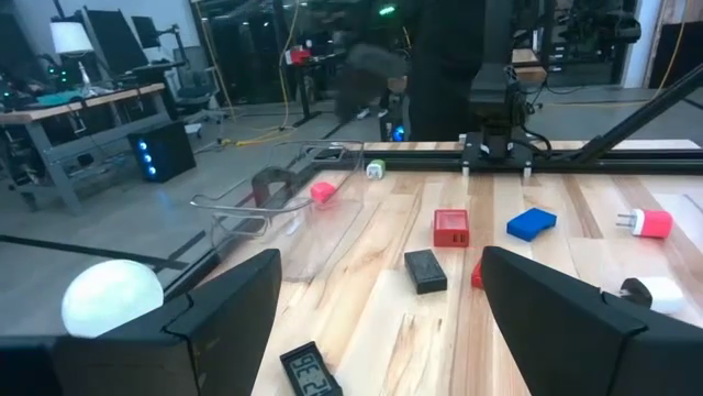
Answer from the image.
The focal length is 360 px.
Ignore everything else; how wide is the red block at (450,218)? I need it in cm. Reply in plain English.
Answer:
The red block at (450,218): about 4.3 cm.
For this image, determine the depth of the red block at (450,218). I need it in cm. Reply in plain English.
Answer:
About 49.2 cm.
What's the depth to the blue block at (535,220)? I need it in cm. Reply in plain English.
Answer:
Around 48.1 cm.
How far is the red block at (450,218) away from the blue block at (535,220)? I need it in cm. Reply in plain English.
Answer:
roughly 11.3 cm
